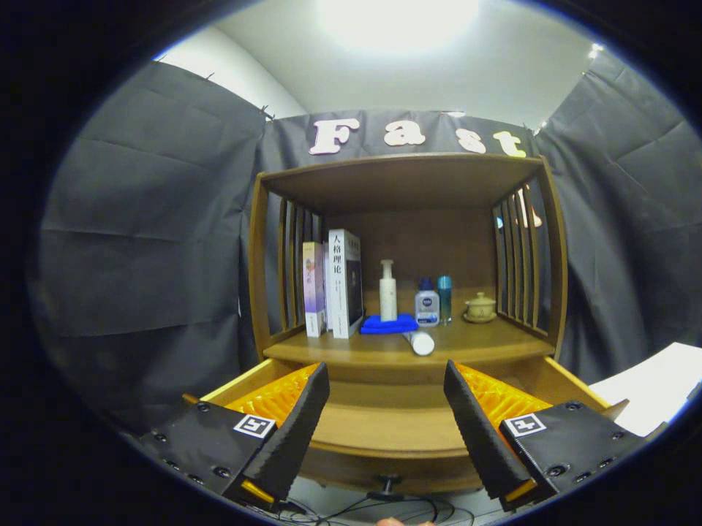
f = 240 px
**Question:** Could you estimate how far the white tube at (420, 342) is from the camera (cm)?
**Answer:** 36.1 centimeters

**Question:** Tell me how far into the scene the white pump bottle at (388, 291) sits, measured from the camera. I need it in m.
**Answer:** 0.596 meters

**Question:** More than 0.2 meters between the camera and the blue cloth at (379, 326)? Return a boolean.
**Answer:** true

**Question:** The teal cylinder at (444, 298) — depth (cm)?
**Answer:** 55.7 centimeters

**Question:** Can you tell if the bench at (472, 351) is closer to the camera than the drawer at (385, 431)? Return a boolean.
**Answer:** false

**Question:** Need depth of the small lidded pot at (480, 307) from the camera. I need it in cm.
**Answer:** 51.7 centimeters

